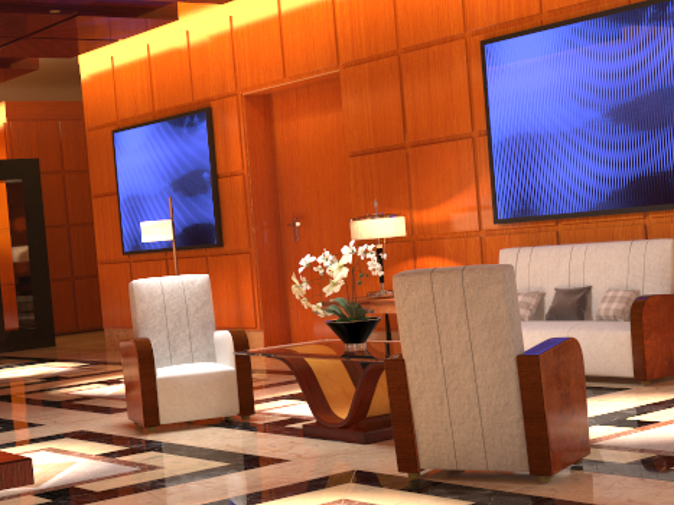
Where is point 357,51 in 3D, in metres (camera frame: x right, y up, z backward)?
(0.17, 1.78, -11.47)

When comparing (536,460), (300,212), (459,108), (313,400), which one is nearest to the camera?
(536,460)

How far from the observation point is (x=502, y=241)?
33.8 feet

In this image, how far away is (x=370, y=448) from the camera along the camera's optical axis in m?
6.81

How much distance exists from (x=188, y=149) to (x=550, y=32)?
16.5ft

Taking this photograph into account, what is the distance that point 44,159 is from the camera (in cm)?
1886

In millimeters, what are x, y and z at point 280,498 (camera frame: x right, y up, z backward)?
(-250, -1093, -5640)

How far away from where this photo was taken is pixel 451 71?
34.8 ft

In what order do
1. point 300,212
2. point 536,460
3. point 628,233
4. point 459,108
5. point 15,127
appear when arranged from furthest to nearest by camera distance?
point 15,127
point 300,212
point 459,108
point 628,233
point 536,460

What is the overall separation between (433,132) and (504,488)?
18.5ft

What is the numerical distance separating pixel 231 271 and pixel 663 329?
224 inches

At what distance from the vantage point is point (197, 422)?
8.34m

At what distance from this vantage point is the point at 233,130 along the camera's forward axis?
13000 mm

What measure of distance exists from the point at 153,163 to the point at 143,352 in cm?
643

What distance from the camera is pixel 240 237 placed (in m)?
13.0

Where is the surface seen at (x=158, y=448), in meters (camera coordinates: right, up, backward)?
(-1.04, -1.14, -7.35)

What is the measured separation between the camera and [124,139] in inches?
573

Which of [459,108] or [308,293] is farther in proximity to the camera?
[308,293]

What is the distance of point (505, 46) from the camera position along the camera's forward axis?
33.0ft

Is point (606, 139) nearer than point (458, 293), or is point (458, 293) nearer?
point (458, 293)

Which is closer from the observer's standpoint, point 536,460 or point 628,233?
point 536,460

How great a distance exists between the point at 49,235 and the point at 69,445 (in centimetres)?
1154

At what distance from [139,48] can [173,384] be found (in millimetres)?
7097
